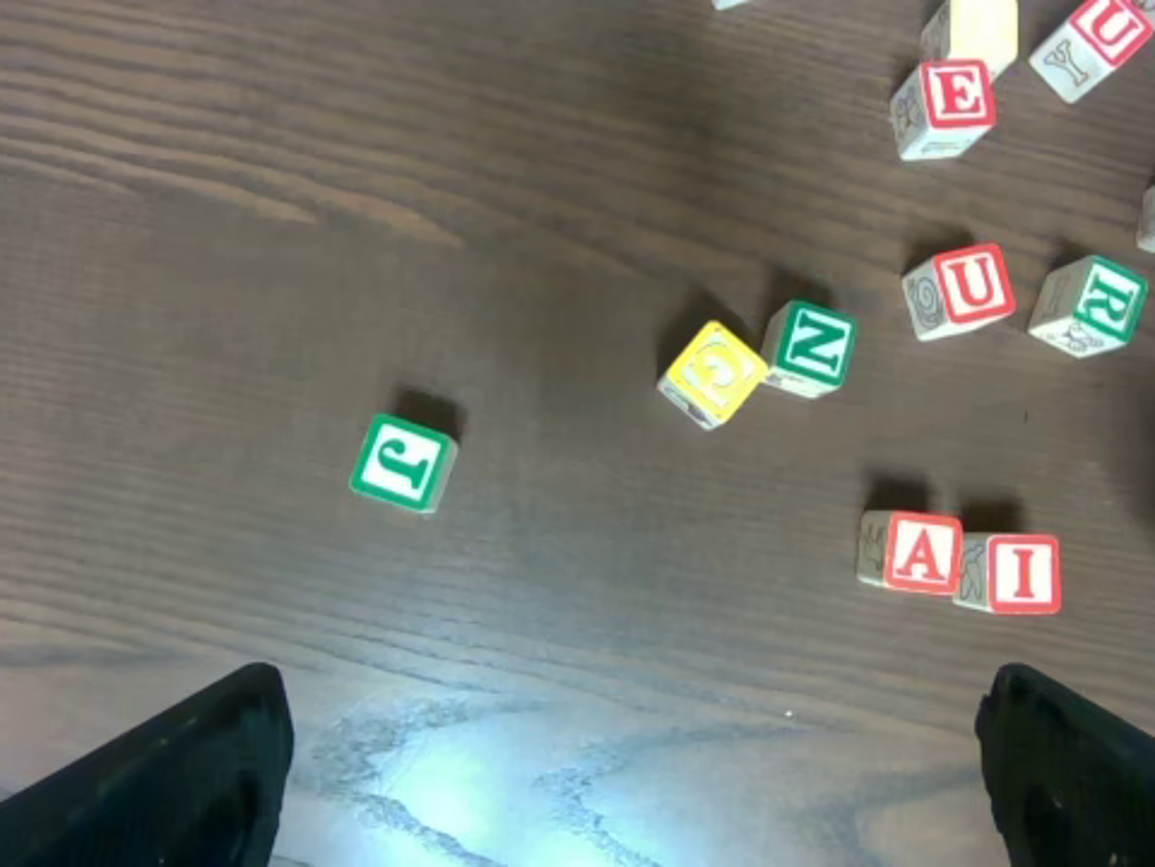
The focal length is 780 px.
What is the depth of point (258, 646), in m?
0.31
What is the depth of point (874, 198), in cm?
35.0
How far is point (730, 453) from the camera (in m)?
0.33
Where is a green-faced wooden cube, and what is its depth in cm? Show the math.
Pixel: (407, 458)
Edges: (361, 450), (446, 478)
Span in pixels = sqrt((446 - 361)^2 + (478 - 450)^2) = 89 px
Actual span: about 3.3 cm
Distance = focal length * actual span / span in pixels = 780 * 3.3 / 89 = 28.9 cm
